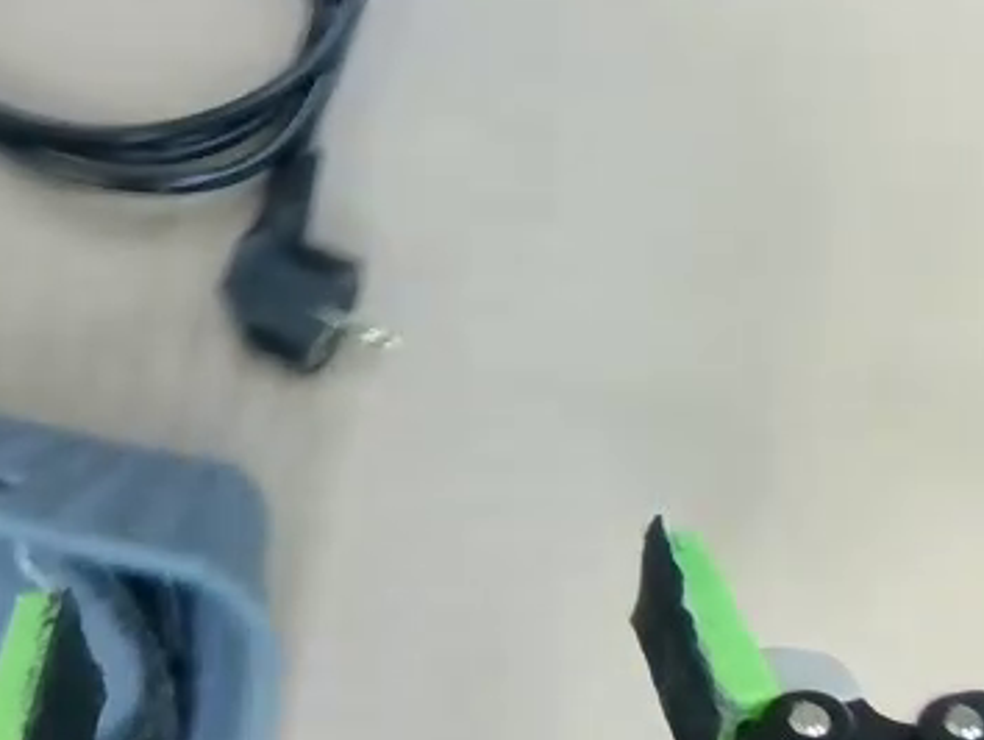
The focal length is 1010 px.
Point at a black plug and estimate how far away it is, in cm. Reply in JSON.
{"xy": [290, 290], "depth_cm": 29.1}
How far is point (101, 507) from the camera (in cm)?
23.9
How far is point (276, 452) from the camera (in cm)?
32.5
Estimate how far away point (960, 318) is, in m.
0.328
